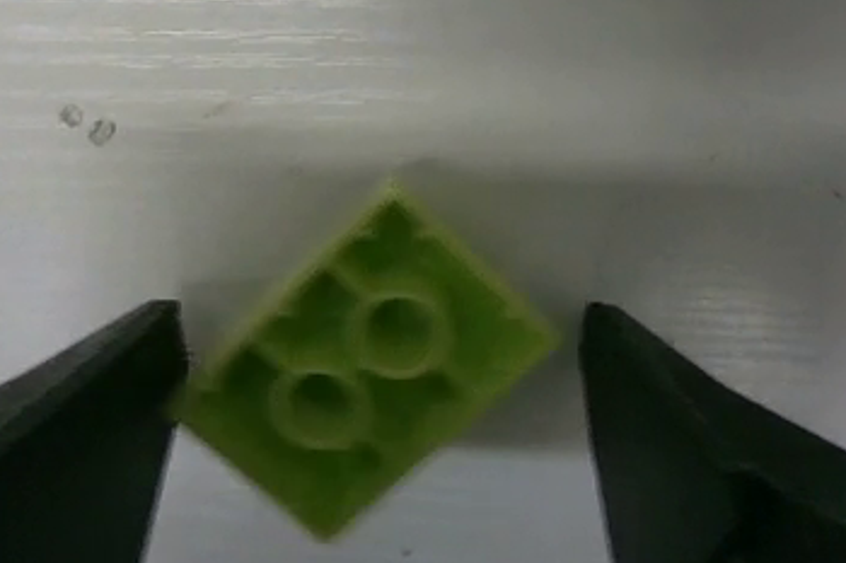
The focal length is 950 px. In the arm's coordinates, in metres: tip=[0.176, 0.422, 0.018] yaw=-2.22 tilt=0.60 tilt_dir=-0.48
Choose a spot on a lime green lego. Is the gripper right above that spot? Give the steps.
Lime green lego: at (366, 356)
Where the gripper would land: (377, 329)
Gap right in the image ≈ 0.001 m
Gap up in the image ≈ 0.003 m
Image right, in the arm's axes = (cos(yaw), sin(yaw)) = (cos(-2.22), sin(-2.22)) = (-0.605, -0.797)
Image up, in the arm's axes = (-sin(yaw), cos(yaw)) = (0.797, -0.605)
Move = gap right * image right + gap up * image up = 0.001 * (-0.605, -0.797) + 0.003 * (0.797, -0.605) = (0.002, -0.003) m
Goal = tip + move = (0.176, 0.422) + (0.002, -0.003) = (0.178, 0.419) m
Distance to move = sqrt(0.002^2 + (-0.003)^2) = 0.004 m
Lined up (within 0.02 m)? 0.004 < 0.02, so yes
